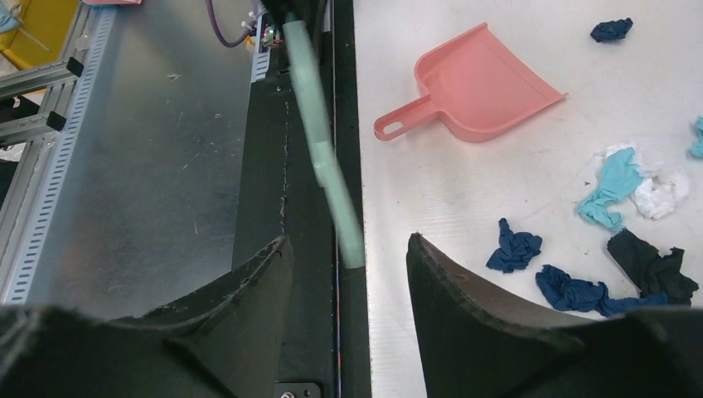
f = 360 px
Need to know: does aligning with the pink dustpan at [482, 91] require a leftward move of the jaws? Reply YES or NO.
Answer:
NO
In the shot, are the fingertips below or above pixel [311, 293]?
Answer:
above
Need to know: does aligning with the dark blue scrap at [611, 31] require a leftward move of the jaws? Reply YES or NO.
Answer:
NO
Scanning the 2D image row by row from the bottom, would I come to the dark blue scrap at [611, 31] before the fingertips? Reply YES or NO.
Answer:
NO
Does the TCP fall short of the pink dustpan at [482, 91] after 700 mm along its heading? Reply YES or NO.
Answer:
NO
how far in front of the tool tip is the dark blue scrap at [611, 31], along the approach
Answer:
approx. 31.6 cm
